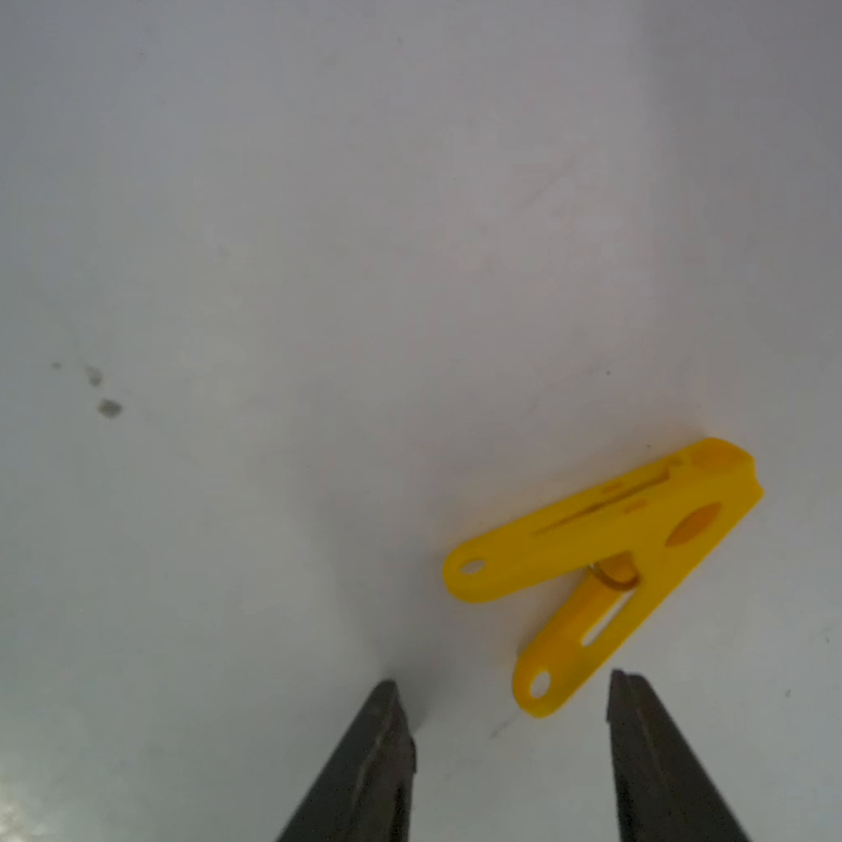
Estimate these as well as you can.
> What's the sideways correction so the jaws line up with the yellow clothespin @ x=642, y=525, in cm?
right by 2.8cm
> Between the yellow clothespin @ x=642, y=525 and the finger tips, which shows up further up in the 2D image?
the yellow clothespin @ x=642, y=525
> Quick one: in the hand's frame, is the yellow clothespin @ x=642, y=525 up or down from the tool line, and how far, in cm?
up by 2.1cm
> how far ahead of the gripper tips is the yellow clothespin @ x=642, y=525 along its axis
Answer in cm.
approximately 1.7cm
